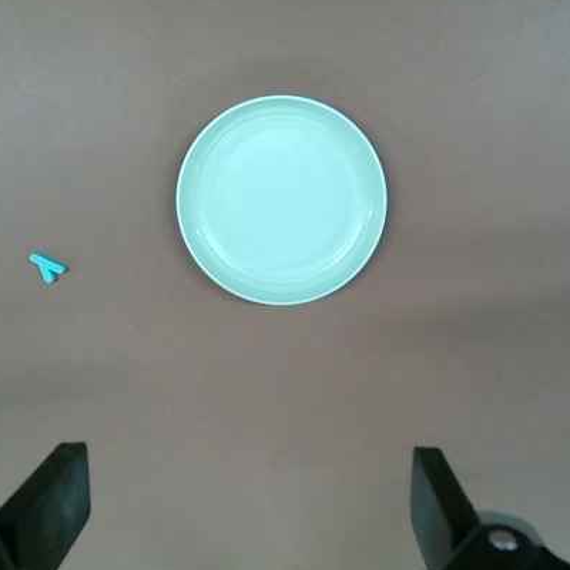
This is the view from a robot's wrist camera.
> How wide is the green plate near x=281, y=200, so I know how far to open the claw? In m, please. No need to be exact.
0.20 m.
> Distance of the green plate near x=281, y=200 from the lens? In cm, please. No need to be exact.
54 cm.
